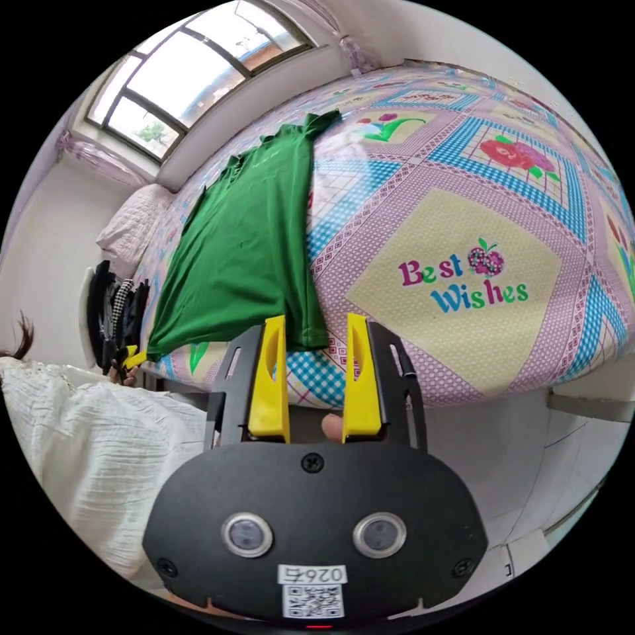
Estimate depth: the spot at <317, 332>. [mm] Around 210 mm
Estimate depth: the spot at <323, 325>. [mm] Around 212 mm
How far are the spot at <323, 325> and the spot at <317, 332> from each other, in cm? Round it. Around 1 cm
